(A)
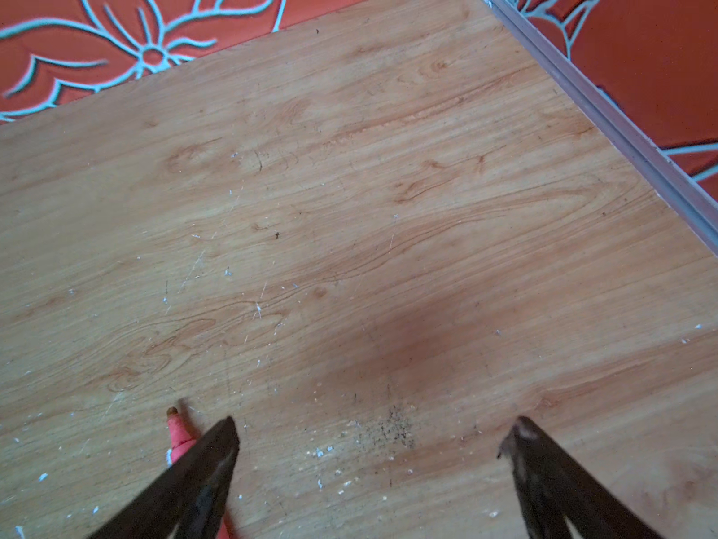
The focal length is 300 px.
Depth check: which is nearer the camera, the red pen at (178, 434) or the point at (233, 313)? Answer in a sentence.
Between the point at (233, 313) and the red pen at (178, 434), the nearer to the camera turns out to be the red pen at (178, 434).

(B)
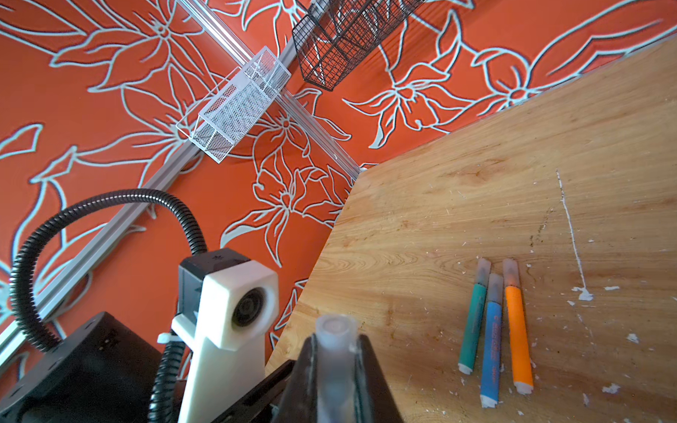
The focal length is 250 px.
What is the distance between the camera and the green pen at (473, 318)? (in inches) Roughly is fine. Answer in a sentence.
Along the camera's viewing axis, the green pen at (473, 318) is 12 inches out.

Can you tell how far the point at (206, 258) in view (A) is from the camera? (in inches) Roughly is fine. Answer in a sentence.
The range from the camera to the point at (206, 258) in view (A) is 10 inches.

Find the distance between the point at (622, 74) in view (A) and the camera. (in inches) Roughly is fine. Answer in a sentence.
The camera sees the point at (622, 74) in view (A) at a depth of 11 inches.

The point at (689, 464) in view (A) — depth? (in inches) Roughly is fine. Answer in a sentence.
Looking through the camera, the point at (689, 464) in view (A) is about 6 inches away.

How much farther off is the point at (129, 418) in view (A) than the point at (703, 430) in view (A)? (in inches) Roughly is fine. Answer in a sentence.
The depth offset of the point at (129, 418) in view (A) relative to the point at (703, 430) in view (A) is 2 inches.

